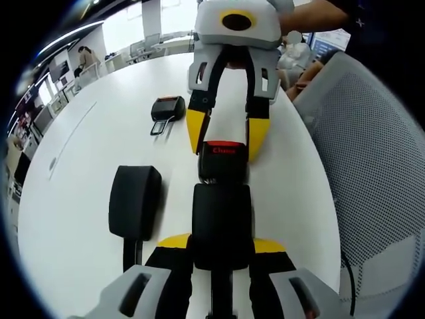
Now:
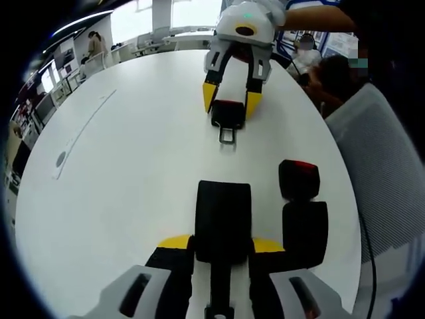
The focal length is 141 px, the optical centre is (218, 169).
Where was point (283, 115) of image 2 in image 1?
[233, 102]
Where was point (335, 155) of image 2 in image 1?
[300, 136]
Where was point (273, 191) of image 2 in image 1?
[195, 177]
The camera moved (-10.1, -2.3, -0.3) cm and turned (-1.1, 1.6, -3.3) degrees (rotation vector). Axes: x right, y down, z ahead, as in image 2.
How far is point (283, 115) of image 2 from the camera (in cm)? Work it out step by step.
In image 1: (233, 102)
Lens distortion: too large to triangulate
Depth ≈ 24.5 cm
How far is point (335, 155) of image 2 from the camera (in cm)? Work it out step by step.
In image 1: (300, 136)
Lens distortion: too large to triangulate
Depth ≈ 21.0 cm
